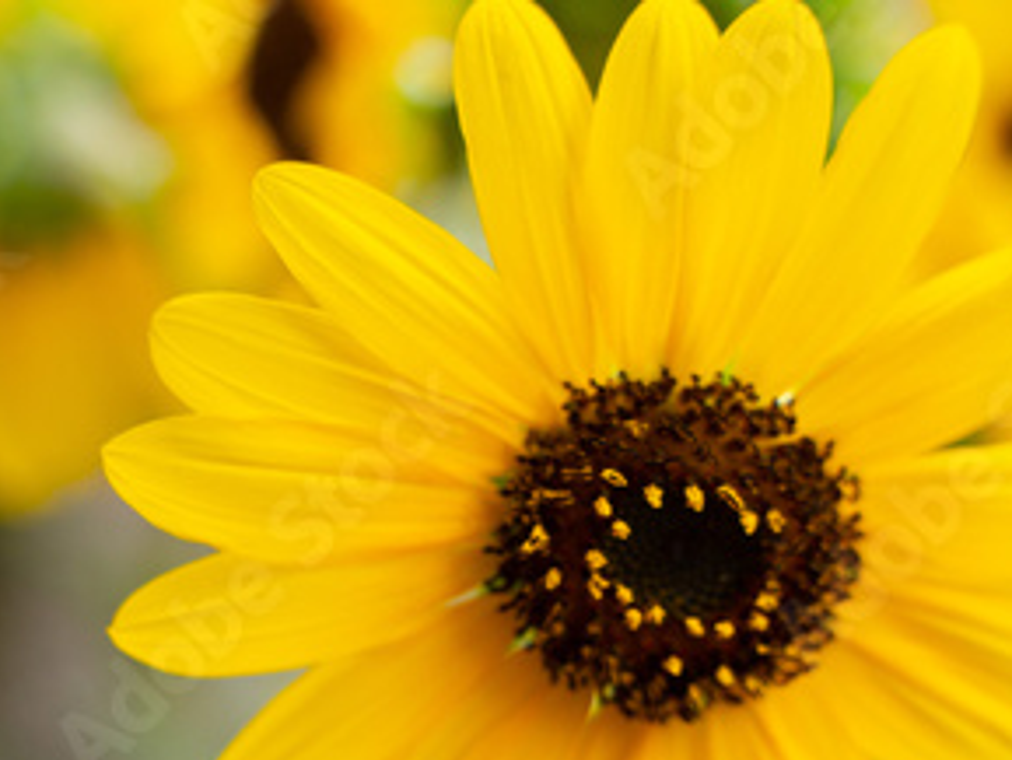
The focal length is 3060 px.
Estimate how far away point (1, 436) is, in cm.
30.9
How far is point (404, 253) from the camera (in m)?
0.202
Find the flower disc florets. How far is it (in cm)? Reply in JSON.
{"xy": [674, 544], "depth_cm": 23.8}
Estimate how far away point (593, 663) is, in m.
0.228
